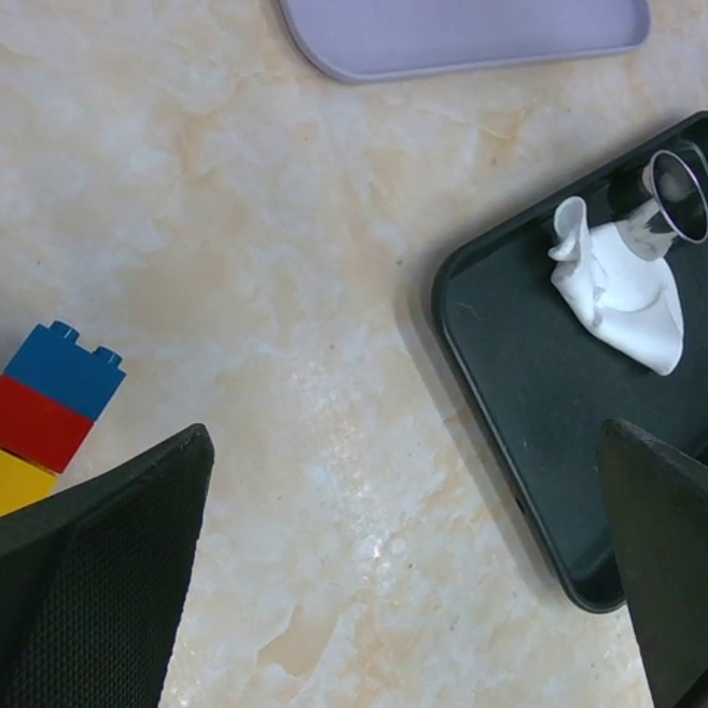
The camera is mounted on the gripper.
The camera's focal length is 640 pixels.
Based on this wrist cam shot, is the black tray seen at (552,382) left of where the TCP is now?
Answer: No
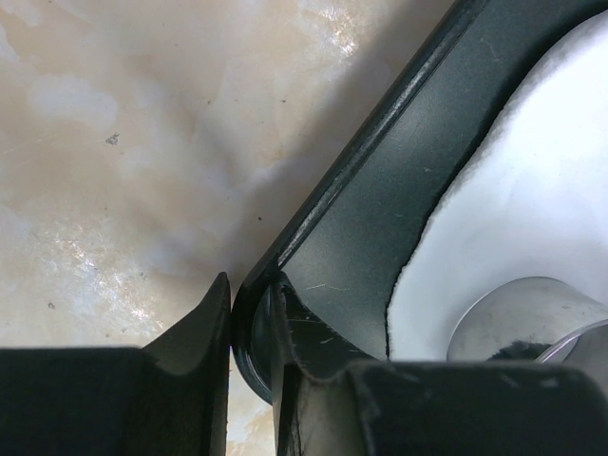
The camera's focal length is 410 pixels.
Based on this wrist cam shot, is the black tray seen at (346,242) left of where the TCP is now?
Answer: No
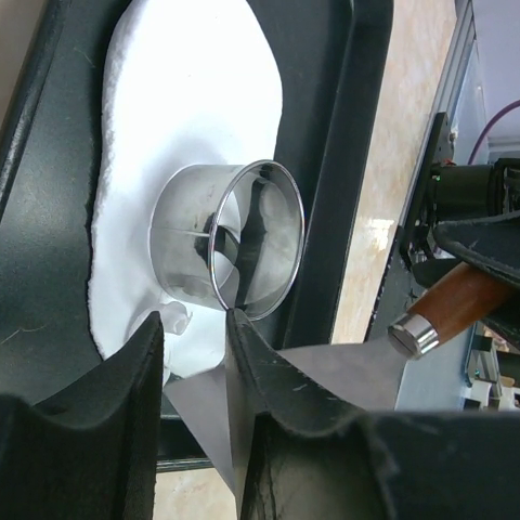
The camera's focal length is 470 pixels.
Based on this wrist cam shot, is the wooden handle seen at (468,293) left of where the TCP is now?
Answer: No
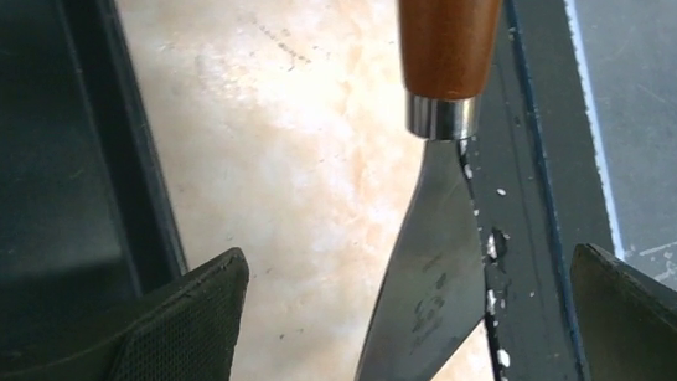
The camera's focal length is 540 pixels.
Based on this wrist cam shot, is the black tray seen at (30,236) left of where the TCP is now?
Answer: Yes
